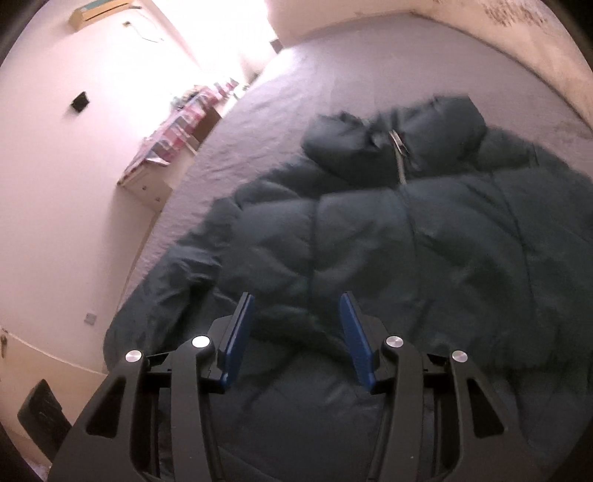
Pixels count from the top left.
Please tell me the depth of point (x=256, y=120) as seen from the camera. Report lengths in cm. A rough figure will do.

Roughly 54 cm

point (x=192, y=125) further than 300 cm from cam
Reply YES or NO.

NO

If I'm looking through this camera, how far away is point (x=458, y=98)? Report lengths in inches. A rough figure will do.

Roughly 8 in

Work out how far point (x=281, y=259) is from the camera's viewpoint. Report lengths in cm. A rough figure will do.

Roughly 20 cm

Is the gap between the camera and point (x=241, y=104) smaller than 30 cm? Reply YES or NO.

NO

